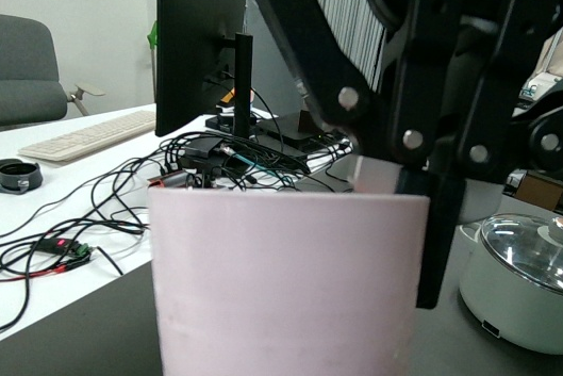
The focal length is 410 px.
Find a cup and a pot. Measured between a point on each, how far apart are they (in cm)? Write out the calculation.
Cup: pixel (285, 292), depth ≈ 8.3 cm
Pot: pixel (541, 285), depth ≈ 59.9 cm
Gap across the image ≈ 33.0 cm
Depth gap = 59.9 - 8.3 = 51.6 cm
Distance = sqrt(gap across the image^2 + depth gap^2) = sqrt(33.0^2 + 51.6^2) = 61.2 cm
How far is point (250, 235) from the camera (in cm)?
8.3
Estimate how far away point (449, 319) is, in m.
0.706
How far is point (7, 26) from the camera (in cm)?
165.7
